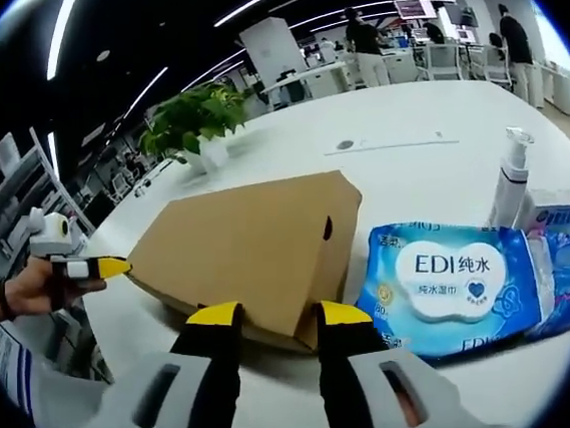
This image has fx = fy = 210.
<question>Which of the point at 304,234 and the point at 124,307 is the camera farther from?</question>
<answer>The point at 124,307</answer>
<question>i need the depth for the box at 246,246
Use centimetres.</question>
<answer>15.8cm</answer>
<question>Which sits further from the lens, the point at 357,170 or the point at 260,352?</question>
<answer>The point at 357,170</answer>
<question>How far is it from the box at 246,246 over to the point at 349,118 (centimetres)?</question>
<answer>53.8cm</answer>
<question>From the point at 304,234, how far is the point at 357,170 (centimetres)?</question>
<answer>24.8cm</answer>
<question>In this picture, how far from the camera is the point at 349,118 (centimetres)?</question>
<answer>55.0cm</answer>
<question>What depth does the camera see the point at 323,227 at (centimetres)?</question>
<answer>14.2cm</answer>
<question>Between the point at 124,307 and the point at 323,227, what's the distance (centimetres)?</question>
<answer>44.0cm</answer>
